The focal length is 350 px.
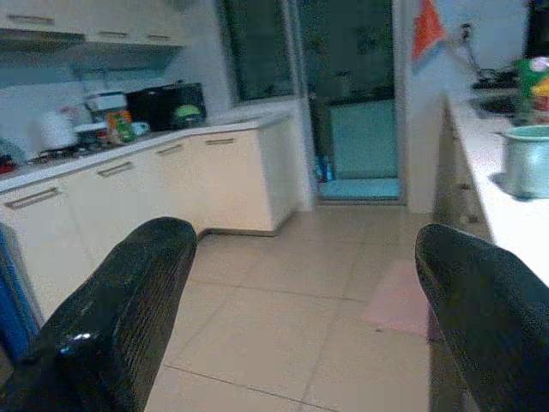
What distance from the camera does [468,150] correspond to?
0.652 metres

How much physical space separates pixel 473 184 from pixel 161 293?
21.48 inches

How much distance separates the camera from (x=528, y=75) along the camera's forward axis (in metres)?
0.616

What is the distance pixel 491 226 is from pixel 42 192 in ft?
4.648

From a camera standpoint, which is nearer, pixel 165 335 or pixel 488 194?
pixel 165 335

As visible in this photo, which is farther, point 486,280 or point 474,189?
point 474,189

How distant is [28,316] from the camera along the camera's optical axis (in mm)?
1157

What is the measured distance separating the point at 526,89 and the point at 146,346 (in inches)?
30.20

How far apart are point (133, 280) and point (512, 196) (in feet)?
1.601

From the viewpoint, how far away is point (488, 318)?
7.1 cm

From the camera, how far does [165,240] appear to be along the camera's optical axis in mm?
79

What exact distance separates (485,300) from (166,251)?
68mm

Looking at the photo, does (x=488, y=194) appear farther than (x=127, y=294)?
Yes

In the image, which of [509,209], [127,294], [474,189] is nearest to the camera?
[127,294]

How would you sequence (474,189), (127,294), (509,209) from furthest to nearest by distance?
(474,189) > (509,209) > (127,294)

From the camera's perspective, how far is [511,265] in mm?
68

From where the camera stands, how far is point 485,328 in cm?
7.2

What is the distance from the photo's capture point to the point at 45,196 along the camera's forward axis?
50.40 inches

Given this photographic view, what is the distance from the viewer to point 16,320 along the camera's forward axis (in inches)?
44.32

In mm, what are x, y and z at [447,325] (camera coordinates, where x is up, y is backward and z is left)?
(-29, -83, -41)

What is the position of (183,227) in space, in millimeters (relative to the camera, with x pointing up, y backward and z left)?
(-6, -94, 25)

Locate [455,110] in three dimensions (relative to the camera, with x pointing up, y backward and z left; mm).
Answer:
(301, -1107, -564)
